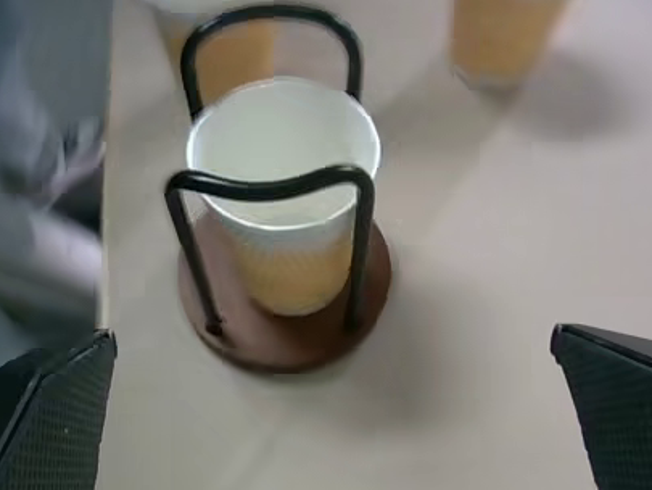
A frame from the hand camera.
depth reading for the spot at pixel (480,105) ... 37.9 centimeters
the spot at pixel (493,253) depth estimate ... 32.8 centimeters
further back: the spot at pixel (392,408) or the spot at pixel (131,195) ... the spot at pixel (131,195)
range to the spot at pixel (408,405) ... 28.7 centimeters
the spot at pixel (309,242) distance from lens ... 23.9 centimeters
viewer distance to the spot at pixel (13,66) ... 91.5 centimeters
